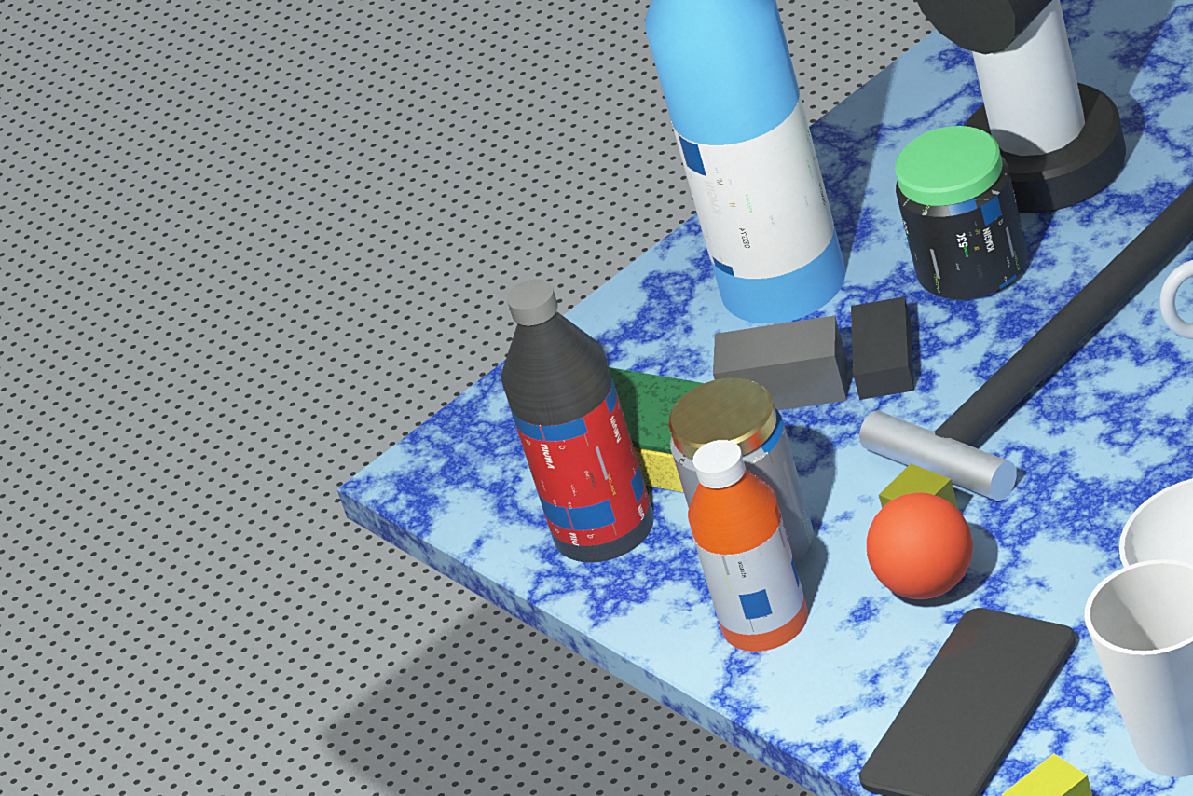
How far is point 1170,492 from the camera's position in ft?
9.45

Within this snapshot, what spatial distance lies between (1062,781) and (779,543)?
26.6cm

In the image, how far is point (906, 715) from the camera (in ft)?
9.24

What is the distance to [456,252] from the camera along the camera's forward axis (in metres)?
4.52

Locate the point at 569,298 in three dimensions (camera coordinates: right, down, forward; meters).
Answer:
(-0.026, -0.095, 4.417)

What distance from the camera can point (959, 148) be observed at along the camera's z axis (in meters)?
3.09

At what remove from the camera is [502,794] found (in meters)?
3.91

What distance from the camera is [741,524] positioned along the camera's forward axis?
2.84 m

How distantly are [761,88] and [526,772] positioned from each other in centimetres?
104.8

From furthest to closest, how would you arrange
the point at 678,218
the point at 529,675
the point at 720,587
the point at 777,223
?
the point at 678,218 → the point at 529,675 → the point at 777,223 → the point at 720,587

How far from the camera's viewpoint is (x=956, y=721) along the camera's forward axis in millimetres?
2801

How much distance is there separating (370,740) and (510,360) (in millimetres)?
1129

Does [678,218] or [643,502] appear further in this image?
[678,218]

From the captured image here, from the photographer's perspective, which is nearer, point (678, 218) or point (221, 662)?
point (221, 662)

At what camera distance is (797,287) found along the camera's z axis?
3.13 meters

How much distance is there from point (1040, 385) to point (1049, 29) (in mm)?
252

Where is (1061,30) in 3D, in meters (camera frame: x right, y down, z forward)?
(0.315, -0.249, 3.126)
